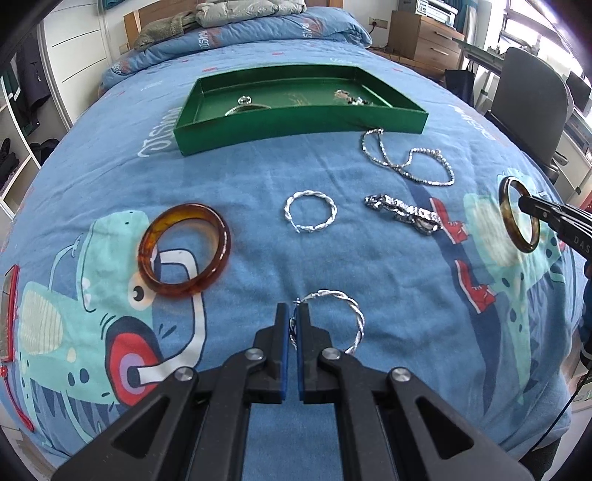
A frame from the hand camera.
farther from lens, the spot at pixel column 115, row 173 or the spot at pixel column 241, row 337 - The spot at pixel column 115, row 173.
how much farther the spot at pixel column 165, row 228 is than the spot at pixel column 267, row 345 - 3 inches.
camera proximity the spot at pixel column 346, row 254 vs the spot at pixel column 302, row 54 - The spot at pixel column 346, row 254.
